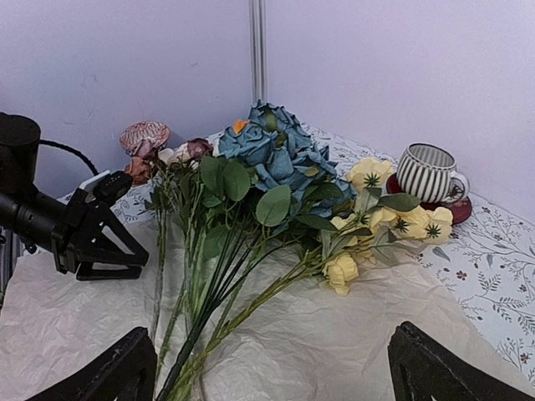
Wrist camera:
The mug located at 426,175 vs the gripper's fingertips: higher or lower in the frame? higher
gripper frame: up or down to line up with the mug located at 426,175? down
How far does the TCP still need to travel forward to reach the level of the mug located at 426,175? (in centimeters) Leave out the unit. 29.7
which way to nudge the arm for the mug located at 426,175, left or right right
